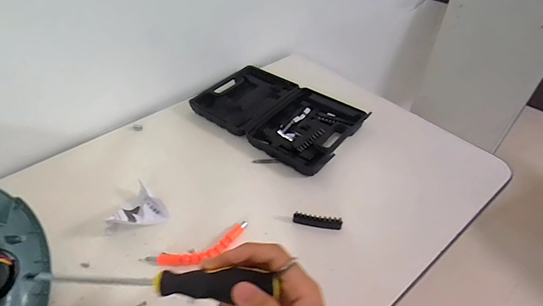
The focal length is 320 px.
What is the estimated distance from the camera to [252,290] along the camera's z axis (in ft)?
0.863

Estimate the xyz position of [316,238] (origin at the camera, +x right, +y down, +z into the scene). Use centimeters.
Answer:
(7.1, 13.6, 52.2)

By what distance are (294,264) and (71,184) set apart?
1.508 ft

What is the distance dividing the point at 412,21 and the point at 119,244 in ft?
3.950

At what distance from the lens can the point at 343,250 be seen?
513 mm

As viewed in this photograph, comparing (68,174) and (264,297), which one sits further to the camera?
(68,174)

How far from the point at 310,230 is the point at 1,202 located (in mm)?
420

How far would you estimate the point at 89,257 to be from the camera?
1.578ft

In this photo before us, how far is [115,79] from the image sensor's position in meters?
1.107

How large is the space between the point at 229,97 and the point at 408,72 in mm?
1013

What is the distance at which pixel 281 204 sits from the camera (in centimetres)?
55.3

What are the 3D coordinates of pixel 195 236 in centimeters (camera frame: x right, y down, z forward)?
(-11.9, 13.1, 50.6)

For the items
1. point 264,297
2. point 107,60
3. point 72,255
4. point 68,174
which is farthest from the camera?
point 107,60

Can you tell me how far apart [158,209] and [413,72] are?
1.274 meters

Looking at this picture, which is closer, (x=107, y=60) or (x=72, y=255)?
(x=72, y=255)

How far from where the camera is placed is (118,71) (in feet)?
3.616

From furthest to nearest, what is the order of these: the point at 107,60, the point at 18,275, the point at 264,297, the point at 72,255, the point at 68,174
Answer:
1. the point at 107,60
2. the point at 68,174
3. the point at 72,255
4. the point at 18,275
5. the point at 264,297

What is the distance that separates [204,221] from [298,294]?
0.288 meters

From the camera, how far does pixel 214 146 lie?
2.139ft

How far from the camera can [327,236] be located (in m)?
0.518

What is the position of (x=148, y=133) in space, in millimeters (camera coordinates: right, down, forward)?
(-260, -42, 671)

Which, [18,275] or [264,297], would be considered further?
[18,275]

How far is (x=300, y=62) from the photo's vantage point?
34.62 inches
